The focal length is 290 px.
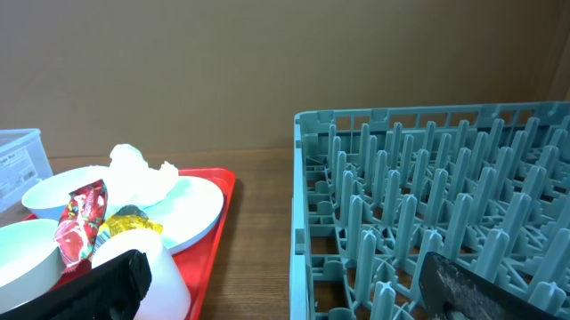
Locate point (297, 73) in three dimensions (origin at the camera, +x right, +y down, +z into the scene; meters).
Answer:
(0.028, -0.168, 0.563)

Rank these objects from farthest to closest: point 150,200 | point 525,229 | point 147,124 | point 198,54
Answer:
point 147,124 > point 198,54 > point 150,200 > point 525,229

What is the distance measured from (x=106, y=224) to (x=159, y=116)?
0.336 meters

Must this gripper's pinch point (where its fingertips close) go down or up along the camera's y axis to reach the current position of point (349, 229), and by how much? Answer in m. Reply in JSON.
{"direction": "down", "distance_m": 0.038}

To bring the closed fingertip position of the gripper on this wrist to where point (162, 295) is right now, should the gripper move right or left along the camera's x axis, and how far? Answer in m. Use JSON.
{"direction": "left", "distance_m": 0.103}

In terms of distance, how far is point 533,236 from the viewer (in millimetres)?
327

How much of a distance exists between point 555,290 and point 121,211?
1.307 ft

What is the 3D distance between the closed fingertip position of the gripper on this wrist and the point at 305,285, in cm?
10.4

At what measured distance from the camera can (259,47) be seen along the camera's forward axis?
54.4cm

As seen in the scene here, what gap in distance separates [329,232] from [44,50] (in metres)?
0.633

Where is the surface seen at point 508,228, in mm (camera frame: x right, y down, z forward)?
(221, 68, 279)

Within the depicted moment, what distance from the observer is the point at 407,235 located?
289 mm

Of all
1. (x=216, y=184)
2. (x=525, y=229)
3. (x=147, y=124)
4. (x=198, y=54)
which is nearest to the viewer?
(x=525, y=229)

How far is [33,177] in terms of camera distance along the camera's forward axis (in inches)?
20.10

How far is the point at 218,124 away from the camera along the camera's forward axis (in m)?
0.611

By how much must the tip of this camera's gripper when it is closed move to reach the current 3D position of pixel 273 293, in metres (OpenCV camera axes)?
(-0.009, 0.105, 0.204)

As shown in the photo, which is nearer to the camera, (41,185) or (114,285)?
(114,285)

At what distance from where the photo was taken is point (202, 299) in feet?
0.935

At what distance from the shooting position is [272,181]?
0.502 metres

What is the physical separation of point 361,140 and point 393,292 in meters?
0.330

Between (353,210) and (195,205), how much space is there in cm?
25.2

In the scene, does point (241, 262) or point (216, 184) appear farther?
point (216, 184)

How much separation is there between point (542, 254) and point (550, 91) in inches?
17.15

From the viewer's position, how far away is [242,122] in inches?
23.98

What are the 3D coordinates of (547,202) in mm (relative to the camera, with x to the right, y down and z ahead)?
(334, 54, 361)

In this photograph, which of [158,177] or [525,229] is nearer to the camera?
[525,229]

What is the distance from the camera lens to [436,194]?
1.081ft
